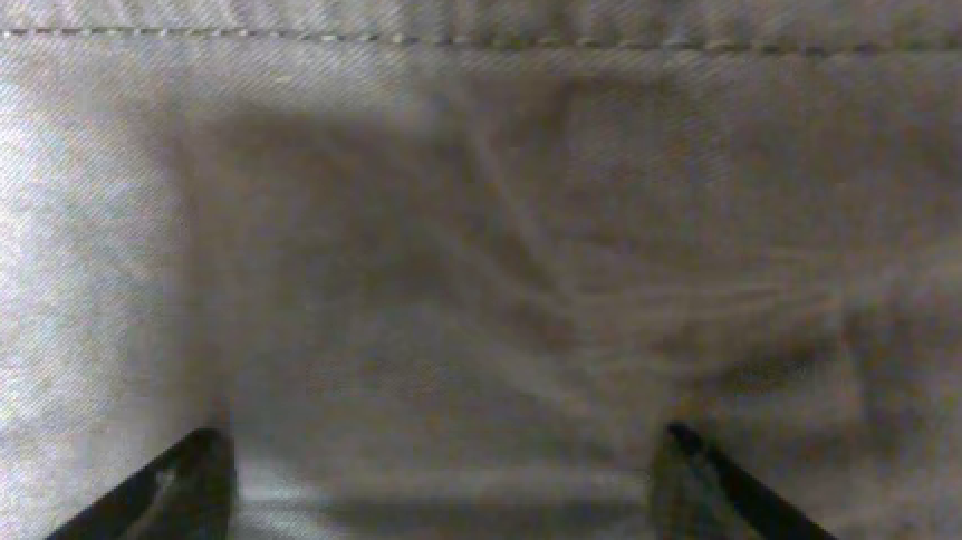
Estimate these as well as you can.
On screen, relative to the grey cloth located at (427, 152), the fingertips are lower.
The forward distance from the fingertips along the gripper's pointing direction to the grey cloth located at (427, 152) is 0.01 metres.
